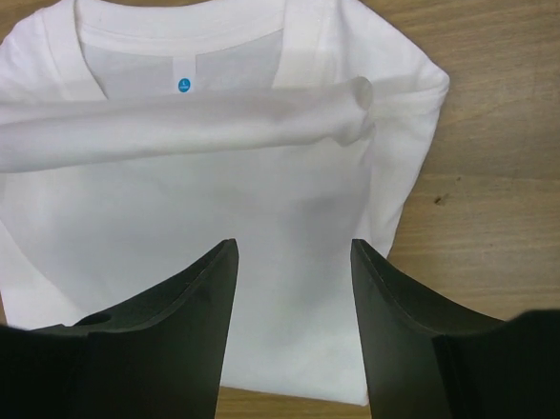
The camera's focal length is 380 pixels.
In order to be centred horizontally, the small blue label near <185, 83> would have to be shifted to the right.
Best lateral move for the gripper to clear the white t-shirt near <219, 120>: right.
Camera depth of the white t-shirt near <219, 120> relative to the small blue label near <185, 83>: closer.
